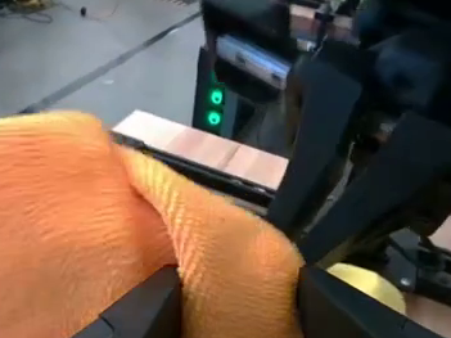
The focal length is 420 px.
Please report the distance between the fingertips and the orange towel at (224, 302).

1.3 cm

